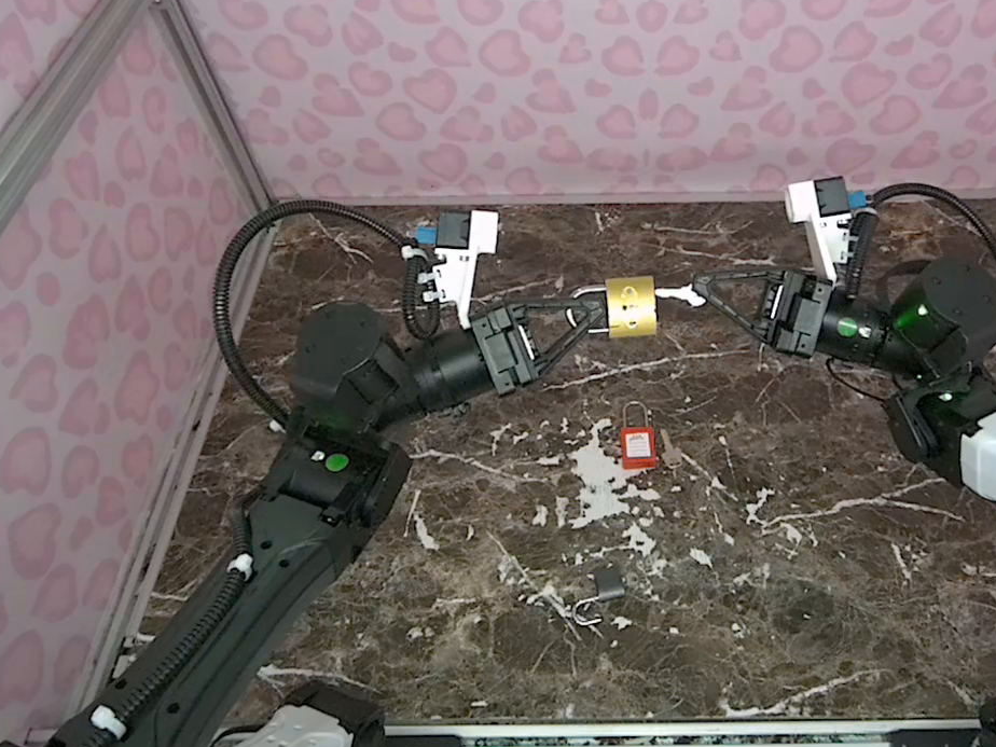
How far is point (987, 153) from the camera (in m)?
1.216
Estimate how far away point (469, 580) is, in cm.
86.9
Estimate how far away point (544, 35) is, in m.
1.058
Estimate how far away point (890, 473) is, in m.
0.948
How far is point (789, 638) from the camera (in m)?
0.830
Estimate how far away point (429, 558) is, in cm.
88.7
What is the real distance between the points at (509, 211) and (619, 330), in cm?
61.7
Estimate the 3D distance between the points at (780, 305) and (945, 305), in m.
0.126
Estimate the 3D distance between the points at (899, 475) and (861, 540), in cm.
9.8
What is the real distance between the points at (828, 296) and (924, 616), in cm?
43.9
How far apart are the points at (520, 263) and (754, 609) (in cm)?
55.3
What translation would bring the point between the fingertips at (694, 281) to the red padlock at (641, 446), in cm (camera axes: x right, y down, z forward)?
-3.3, 19.9, 27.2
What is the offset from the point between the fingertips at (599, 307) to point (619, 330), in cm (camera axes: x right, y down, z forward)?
1.5, 1.8, -0.2
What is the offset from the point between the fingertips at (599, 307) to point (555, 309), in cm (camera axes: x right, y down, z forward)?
-3.4, 0.1, -1.8
